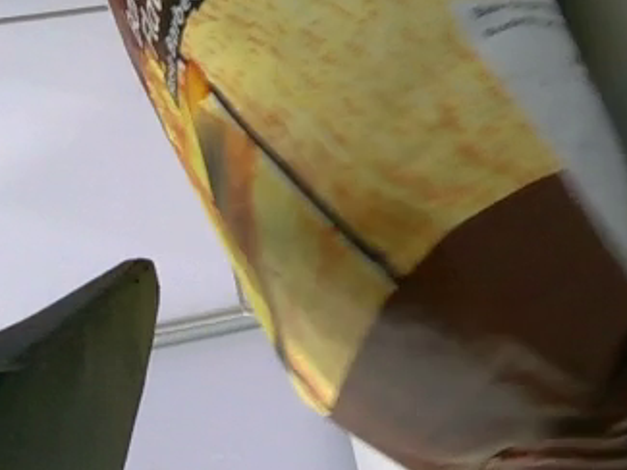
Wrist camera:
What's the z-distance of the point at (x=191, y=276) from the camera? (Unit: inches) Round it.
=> Roughly 38 inches from the viewpoint.
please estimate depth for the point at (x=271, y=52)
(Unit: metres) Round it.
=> Its depth is about 0.11 metres.
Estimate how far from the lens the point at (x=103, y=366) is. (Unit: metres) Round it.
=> I'd say 0.12 metres.
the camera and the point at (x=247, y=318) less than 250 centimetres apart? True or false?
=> True.
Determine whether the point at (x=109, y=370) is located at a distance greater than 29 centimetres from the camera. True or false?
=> False.
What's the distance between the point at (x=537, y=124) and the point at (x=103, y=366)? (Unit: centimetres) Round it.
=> Roughly 8 centimetres.
